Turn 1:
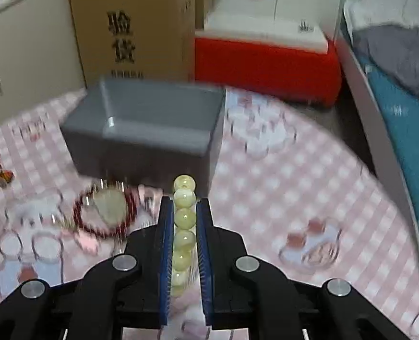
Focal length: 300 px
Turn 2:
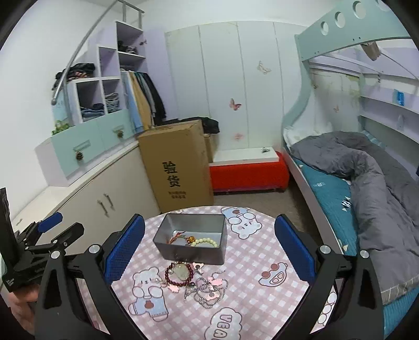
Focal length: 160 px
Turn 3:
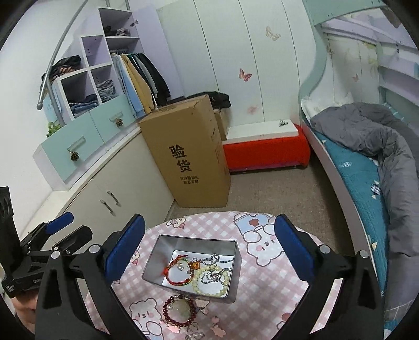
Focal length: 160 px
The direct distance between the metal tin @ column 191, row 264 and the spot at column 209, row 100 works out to 1172 millimetres.
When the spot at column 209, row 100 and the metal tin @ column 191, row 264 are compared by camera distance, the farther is the spot at column 209, row 100.
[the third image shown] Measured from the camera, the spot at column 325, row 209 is 964 millimetres away.
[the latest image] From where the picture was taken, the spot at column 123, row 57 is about 889 millimetres away.
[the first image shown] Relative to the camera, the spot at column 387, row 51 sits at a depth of 1066 millimetres.
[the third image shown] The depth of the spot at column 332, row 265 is 48 millimetres.
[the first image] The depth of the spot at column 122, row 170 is 272 millimetres.
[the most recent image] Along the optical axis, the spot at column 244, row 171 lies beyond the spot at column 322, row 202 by 568 millimetres.
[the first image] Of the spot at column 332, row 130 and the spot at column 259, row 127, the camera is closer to the spot at column 259, row 127.
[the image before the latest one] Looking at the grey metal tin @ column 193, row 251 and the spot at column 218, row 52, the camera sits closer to the grey metal tin @ column 193, row 251.
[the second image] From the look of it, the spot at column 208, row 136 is 1450 millimetres from the camera.
